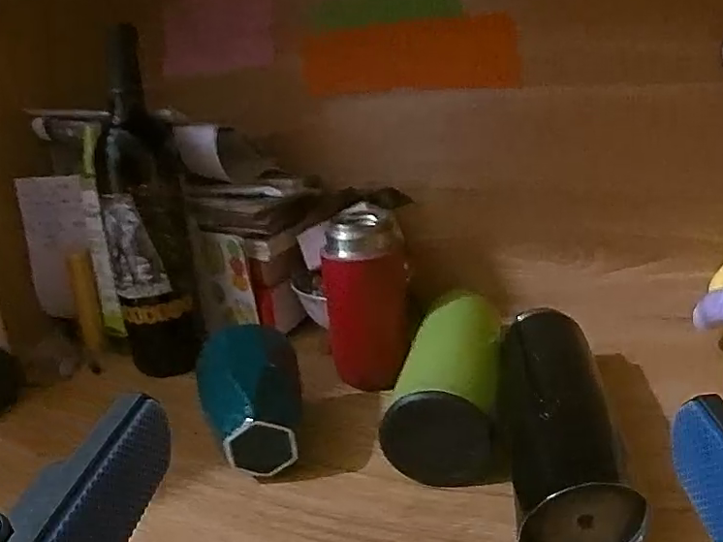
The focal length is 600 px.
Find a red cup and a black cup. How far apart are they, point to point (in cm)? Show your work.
Red cup: at (367, 303), depth ≈ 42.7 cm
Black cup: at (561, 444), depth ≈ 26.8 cm
Gap across the image ≈ 11.6 cm
Depth gap = 42.7 - 26.8 = 15.9 cm
Distance = √(gap across the image² + depth gap²) = √(11.6² + 15.9²) = 19.7 cm
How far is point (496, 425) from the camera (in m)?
0.323
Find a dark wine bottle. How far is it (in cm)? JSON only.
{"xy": [144, 221], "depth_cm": 43.8}
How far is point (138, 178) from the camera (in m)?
0.434
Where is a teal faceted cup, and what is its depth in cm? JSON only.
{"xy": [251, 396], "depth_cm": 34.1}
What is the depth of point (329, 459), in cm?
36.5
